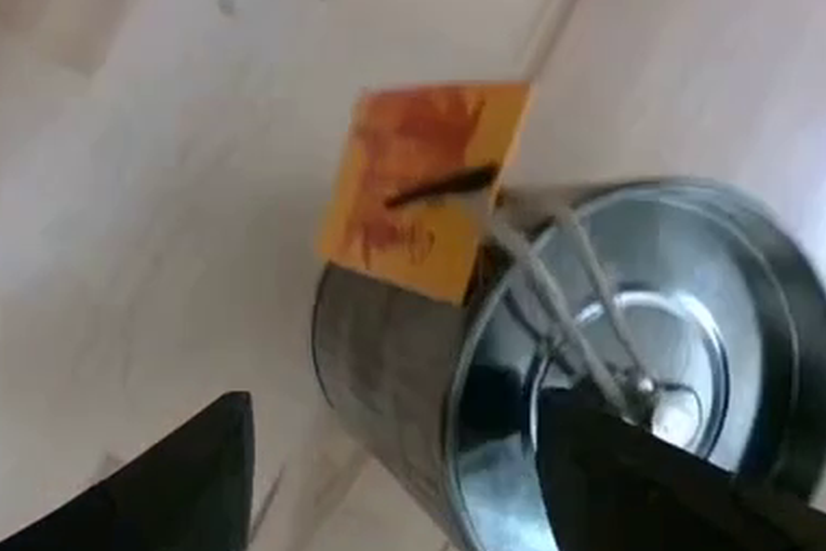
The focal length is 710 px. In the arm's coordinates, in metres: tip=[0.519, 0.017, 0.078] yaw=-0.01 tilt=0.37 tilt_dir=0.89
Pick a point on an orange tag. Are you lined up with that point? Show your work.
Orange tag: at (427, 171)
Where the gripper would land: (396, 420)
Error right in the image: about 0.006 m
Error up in the image: about 0.041 m
Image right, in the arm's axes = (cos(yaw), sin(yaw)) = (cos(-0.01), sin(-0.01)) = (1.000, -0.010)
Image up, in the arm's axes = (-sin(yaw), cos(yaw)) = (0.010, 1.000)
Move = error right * image right + error up * image up = 0.006 * (1.000, -0.010) + 0.041 * (0.010, 1.000) = (0.006, 0.041) m
Target = tip + move = (0.519, 0.017) + (0.006, 0.041) = (0.525, 0.058) m
Distance to move = sqrt(0.006^2 + 0.041^2) = 0.041 m
Lined up (within 0.02 m)? 0.041 >= 0.02, so no
